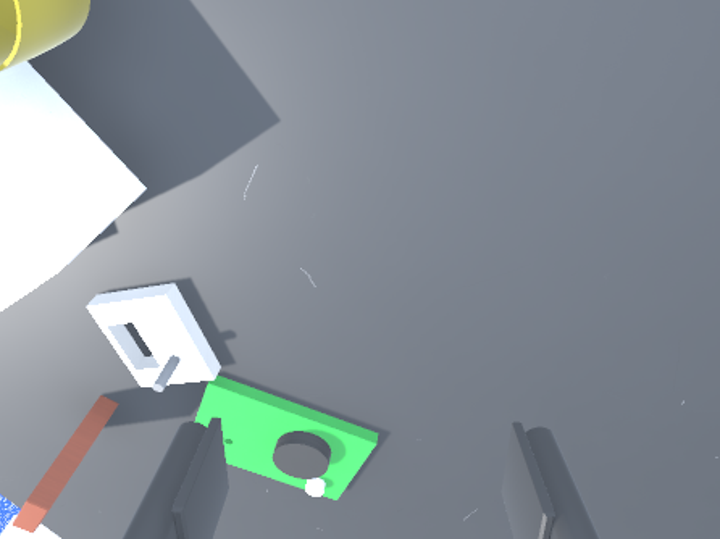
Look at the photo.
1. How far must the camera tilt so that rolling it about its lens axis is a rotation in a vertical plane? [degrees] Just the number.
54
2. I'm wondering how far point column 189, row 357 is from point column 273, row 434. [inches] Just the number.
3
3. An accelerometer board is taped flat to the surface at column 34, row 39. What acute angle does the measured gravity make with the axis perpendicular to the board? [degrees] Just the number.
88
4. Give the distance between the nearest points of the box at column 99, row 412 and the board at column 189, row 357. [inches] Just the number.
2
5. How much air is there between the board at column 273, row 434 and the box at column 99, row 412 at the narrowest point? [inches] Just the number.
2
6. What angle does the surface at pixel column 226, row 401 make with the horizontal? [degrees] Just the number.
1
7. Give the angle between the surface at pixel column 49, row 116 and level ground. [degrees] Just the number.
90
